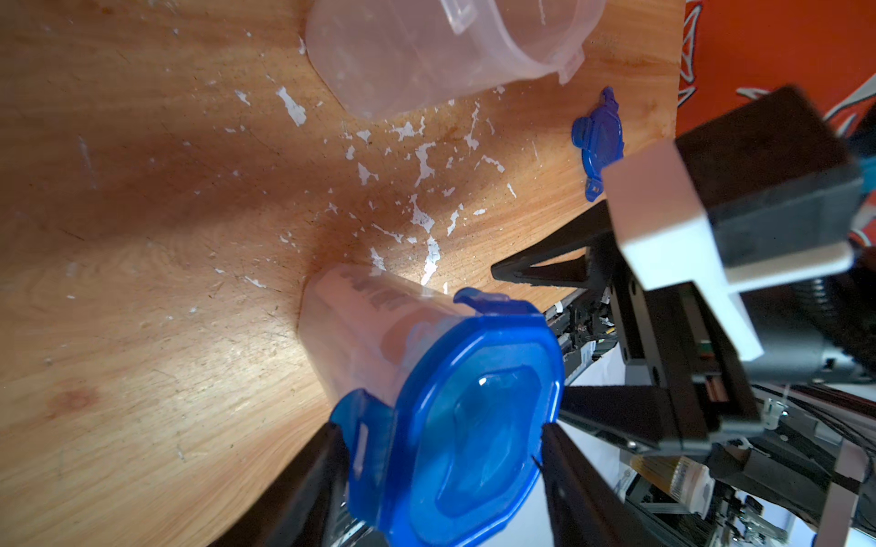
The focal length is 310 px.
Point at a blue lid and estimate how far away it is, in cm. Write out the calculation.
Position in the image: (442, 468)
Endpoints: (363, 519), (556, 340)
Size in the image = √((556 - 363)² + (519 - 340)²) = 263 px
True size ≈ 8.1 cm
Distance = focal length × true size / size in the image = 310 × 8.1 / 263 = 9.5 cm
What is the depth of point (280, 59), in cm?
17.3
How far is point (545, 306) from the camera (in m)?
0.379
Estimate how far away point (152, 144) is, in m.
0.147
